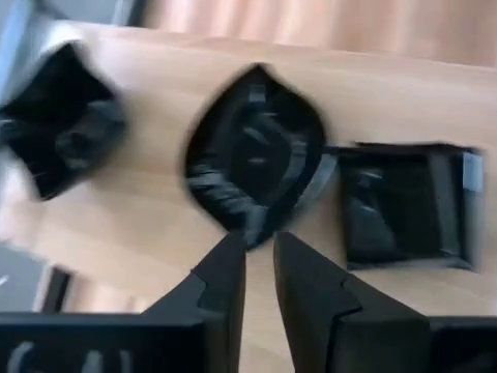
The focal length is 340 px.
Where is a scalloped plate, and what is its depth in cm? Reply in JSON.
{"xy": [60, 117], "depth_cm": 25.2}
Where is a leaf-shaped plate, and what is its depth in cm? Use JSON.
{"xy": [256, 155], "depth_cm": 21.6}
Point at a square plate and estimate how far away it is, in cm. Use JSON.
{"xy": [405, 203], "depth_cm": 17.6}
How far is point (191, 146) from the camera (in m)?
0.21
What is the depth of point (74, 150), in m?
0.22
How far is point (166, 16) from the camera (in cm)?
43.7
